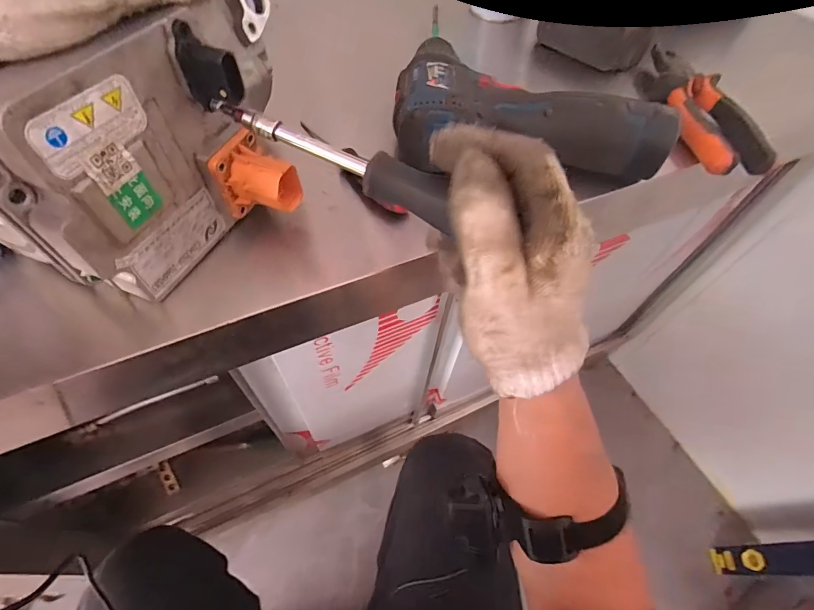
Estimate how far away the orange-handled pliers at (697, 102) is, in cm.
36.7
